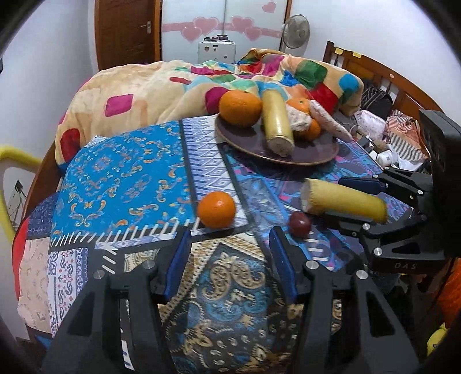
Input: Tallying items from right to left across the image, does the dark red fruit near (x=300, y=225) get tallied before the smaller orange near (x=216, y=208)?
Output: yes
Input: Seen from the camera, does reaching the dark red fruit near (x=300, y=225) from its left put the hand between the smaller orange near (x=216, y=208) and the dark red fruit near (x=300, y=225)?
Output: yes
